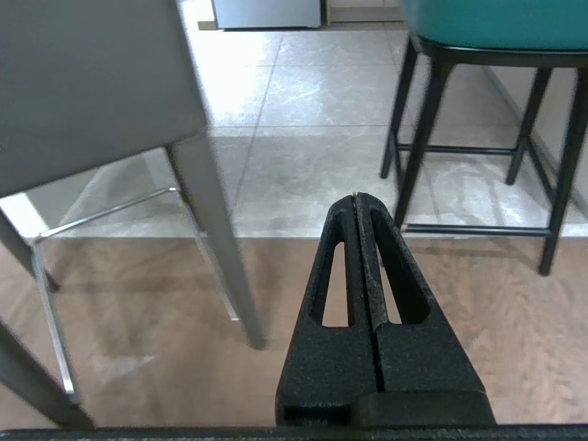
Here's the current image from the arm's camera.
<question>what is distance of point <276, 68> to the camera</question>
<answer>190.5 cm</answer>
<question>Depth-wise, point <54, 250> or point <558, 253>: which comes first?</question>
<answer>point <558, 253></answer>
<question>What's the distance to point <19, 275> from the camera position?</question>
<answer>104.9 cm</answer>
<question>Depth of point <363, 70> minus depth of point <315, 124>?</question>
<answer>34.1 cm</answer>
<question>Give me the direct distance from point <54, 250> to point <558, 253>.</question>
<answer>132.4 cm</answer>
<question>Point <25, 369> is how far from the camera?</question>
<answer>57.8 cm</answer>
